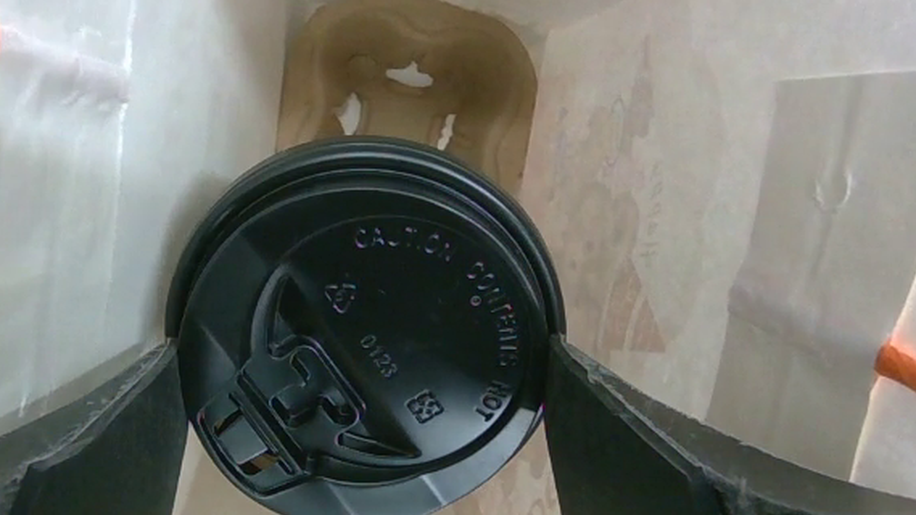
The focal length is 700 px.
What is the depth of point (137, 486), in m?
0.110
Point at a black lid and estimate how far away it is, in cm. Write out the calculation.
Location: (366, 313)
Edges: (311, 145), (421, 514)
Span in the image = √((421 − 311)² + (514 − 145)²) = 385 px
True span ≈ 8.2 cm
Distance = focal length × true span ÷ span in the image = 700 × 8.2 ÷ 385 = 14.9 cm
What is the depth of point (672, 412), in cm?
10.2
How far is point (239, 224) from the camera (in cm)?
13.6
